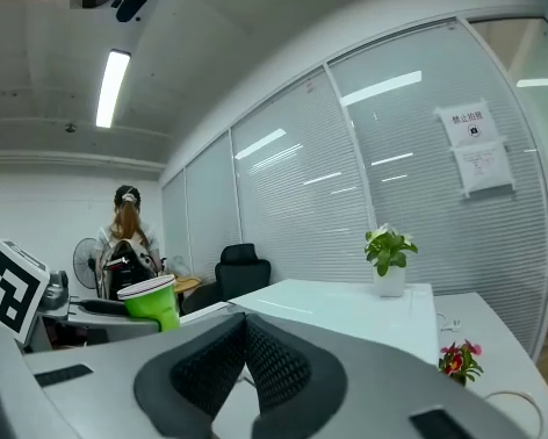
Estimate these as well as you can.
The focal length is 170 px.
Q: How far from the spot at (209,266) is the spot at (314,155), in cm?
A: About 172.7 cm, straight-line.
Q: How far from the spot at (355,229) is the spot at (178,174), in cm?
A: About 276.4 cm, straight-line.
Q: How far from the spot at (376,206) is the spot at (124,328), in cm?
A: About 120.9 cm, straight-line.
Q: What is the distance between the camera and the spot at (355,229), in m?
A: 1.105 m from the camera.
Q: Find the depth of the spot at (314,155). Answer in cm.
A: The spot at (314,155) sits about 127.6 cm away.
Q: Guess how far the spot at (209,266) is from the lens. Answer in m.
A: The depth is 2.058 m.
